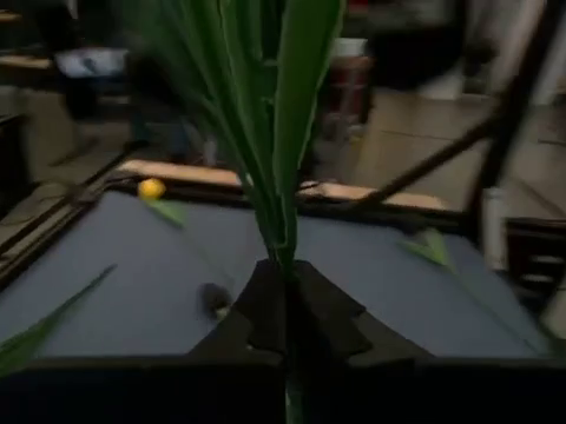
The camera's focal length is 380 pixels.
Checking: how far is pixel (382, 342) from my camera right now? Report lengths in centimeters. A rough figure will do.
6 cm
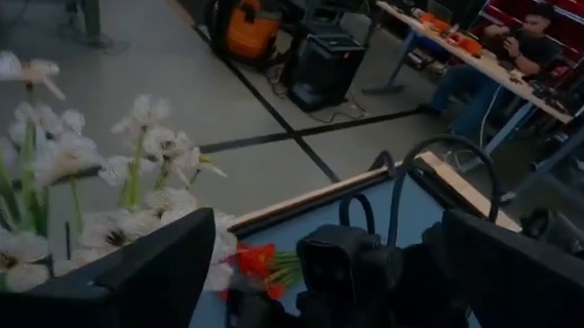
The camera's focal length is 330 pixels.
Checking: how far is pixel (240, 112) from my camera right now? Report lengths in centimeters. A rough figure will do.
239 cm
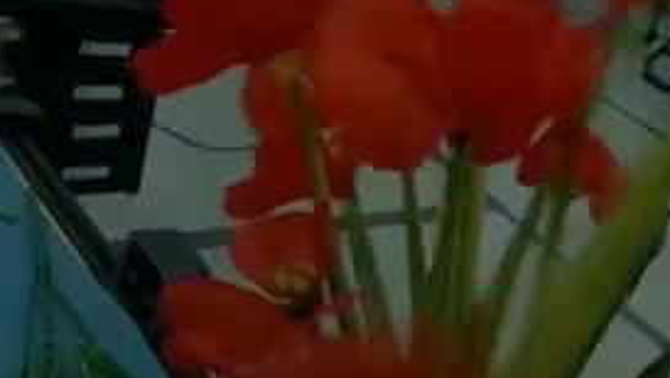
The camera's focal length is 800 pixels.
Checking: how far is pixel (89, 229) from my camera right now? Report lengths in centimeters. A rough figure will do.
54 cm
